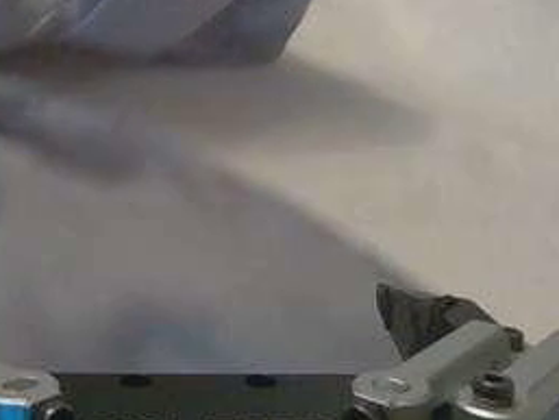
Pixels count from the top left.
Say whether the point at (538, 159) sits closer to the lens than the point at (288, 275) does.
No
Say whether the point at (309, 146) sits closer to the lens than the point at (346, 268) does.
No
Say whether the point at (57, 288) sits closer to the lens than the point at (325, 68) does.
Yes
